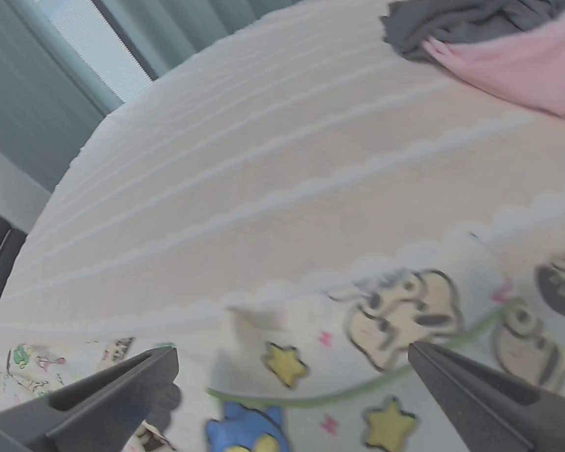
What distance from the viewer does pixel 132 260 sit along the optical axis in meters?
0.241

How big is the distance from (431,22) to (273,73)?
0.248 meters

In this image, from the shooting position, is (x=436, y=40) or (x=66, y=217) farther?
(x=66, y=217)

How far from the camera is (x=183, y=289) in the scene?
0.186 meters

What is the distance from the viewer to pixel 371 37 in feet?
1.021

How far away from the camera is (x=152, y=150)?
0.401 m

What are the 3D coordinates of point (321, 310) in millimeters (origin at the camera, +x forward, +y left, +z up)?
(130, -21, -45)

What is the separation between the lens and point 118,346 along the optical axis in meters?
0.178

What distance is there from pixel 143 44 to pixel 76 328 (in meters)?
1.587

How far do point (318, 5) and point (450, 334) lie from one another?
864mm

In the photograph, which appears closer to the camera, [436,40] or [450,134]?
[450,134]

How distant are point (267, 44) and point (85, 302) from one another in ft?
1.974

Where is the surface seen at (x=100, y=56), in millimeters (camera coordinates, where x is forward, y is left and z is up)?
(1200, 1160, 1070)

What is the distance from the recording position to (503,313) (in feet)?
0.264

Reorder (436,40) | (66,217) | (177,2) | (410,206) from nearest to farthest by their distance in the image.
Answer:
(410,206) → (436,40) → (66,217) → (177,2)

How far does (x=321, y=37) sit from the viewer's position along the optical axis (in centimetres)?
39.0

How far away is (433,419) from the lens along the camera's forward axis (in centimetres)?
8.0

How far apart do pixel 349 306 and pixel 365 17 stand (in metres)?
0.522

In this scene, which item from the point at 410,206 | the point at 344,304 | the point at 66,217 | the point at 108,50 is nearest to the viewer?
the point at 344,304

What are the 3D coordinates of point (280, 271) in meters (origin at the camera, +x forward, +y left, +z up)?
(0.157, 0.001, -0.029)

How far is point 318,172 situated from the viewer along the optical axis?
0.194m

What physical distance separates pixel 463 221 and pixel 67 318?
0.401 meters

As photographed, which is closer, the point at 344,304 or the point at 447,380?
the point at 447,380
